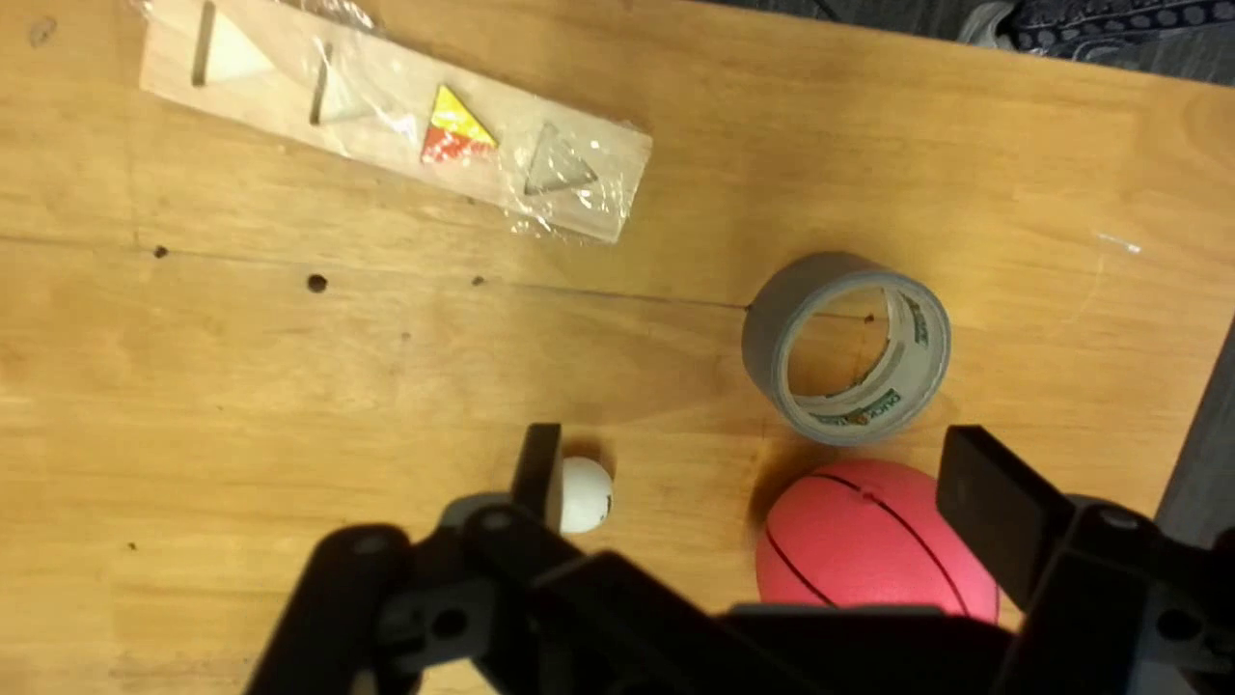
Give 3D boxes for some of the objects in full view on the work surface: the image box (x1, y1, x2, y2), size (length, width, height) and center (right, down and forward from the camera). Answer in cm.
- gray duct tape roll: [742, 253, 951, 446]; [9.7, 8.9, 4.8]; [11.4, -0.1, 36.8] cm

